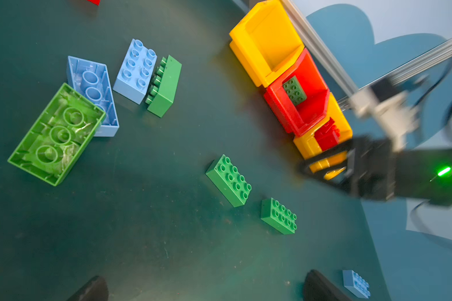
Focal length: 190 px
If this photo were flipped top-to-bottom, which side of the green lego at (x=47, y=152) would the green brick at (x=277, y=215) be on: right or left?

right

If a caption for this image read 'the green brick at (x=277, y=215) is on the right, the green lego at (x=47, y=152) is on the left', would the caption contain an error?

no

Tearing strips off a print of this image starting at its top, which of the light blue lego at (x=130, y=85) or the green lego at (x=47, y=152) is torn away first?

the light blue lego

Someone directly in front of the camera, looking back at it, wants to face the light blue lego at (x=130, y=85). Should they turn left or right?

right

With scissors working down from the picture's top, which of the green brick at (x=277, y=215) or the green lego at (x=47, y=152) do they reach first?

the green lego

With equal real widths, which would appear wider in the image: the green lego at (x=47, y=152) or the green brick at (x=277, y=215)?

the green lego

